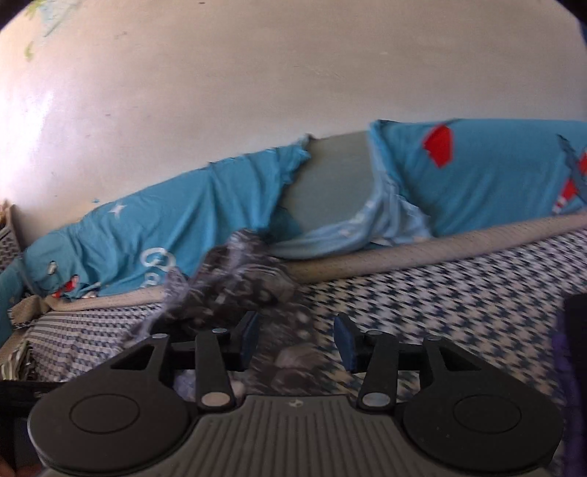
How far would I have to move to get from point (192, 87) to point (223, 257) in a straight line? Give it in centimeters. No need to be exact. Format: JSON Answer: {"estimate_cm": 30}
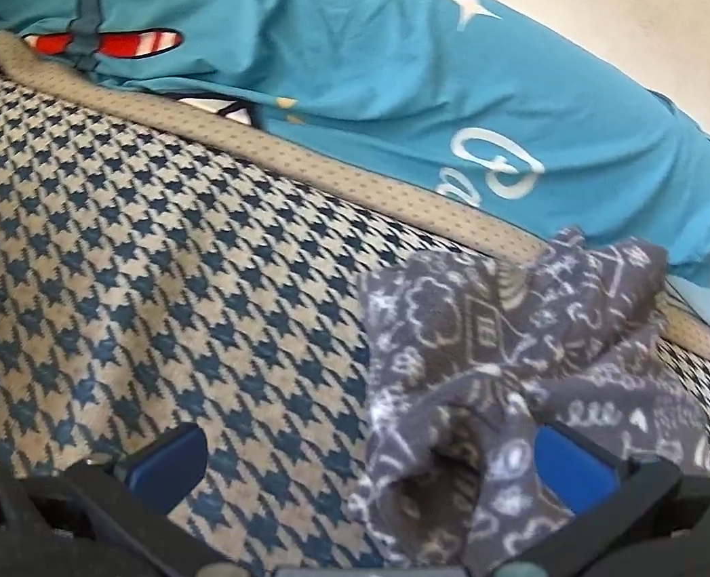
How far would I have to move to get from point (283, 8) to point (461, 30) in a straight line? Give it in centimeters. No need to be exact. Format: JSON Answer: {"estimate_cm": 14}
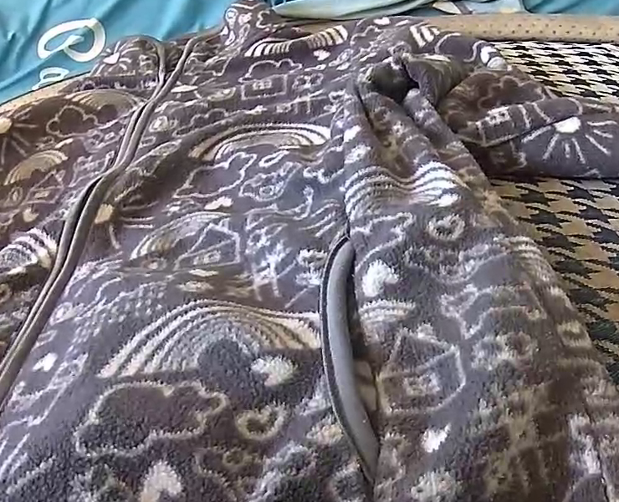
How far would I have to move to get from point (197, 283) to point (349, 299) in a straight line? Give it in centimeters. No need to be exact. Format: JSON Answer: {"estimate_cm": 6}
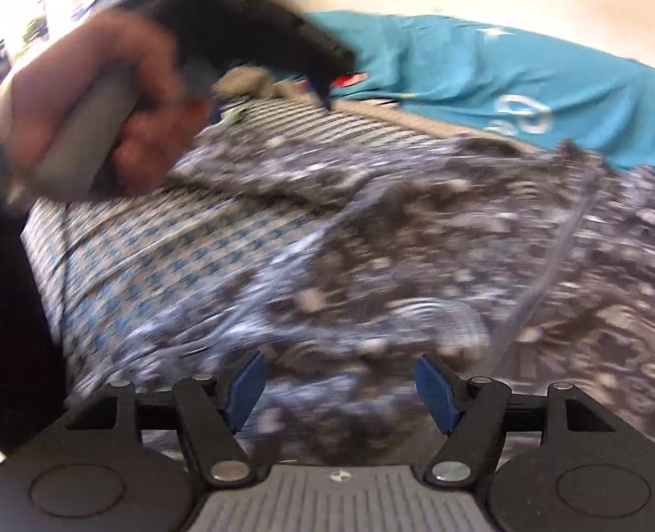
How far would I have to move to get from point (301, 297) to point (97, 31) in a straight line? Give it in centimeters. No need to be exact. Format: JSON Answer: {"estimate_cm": 18}
